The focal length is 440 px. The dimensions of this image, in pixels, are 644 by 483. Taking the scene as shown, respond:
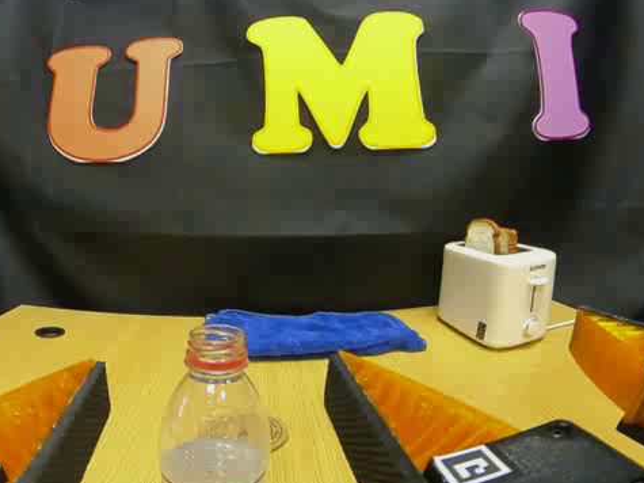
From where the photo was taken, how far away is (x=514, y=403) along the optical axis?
1.428 ft

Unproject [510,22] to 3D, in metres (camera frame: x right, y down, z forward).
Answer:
(0.441, -0.503, 0.767)

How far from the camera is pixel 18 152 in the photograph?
2.254ft

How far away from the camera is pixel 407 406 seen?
0.12 metres

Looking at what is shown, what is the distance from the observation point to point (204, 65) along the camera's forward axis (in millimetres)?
715

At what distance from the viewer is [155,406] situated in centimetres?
43.1

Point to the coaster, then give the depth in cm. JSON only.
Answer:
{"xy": [279, 432], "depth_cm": 39.9}

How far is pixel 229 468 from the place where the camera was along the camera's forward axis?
169 millimetres

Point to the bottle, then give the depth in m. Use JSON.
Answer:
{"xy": [213, 463], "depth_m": 0.167}

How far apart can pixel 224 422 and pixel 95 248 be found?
68.2 cm

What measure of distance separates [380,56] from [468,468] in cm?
80.8

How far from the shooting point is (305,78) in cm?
72.9

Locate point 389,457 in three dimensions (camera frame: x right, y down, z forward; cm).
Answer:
(1.9, 6.0, 9.4)

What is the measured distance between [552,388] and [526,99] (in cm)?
62.3

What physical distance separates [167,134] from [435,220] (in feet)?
1.73

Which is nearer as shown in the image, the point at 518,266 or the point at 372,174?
the point at 518,266

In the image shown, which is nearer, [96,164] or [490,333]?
[490,333]

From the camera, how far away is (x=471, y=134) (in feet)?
2.60
